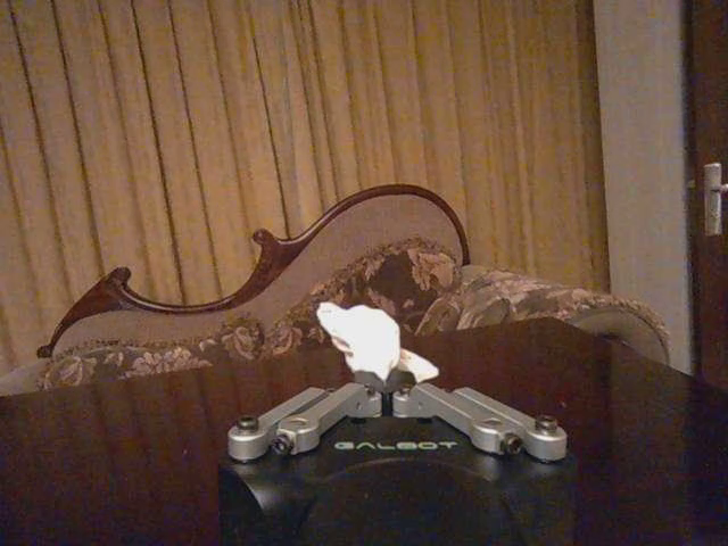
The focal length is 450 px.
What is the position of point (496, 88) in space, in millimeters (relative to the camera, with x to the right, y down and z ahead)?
(715, -979, 2300)

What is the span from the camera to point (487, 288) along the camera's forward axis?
1.134 meters

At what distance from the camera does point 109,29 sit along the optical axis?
6.776 ft

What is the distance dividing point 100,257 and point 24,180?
1.609ft

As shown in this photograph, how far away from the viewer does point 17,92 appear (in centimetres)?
205.4

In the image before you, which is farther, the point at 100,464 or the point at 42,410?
the point at 42,410

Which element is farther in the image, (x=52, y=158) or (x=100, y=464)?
(x=52, y=158)

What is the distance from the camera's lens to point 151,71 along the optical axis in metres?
2.105

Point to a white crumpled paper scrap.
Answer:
(366, 333)

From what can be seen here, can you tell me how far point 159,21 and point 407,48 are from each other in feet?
3.934

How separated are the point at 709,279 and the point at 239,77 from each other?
6.966ft

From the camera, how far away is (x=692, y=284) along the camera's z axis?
160.5cm

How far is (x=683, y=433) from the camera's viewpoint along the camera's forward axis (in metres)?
0.313

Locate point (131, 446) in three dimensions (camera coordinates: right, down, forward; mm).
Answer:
(-200, 150, 388)

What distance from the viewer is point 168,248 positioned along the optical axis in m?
2.212

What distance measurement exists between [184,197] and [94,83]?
657 millimetres

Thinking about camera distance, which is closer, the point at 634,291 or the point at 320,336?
the point at 320,336

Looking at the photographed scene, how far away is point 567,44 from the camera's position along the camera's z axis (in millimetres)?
2311
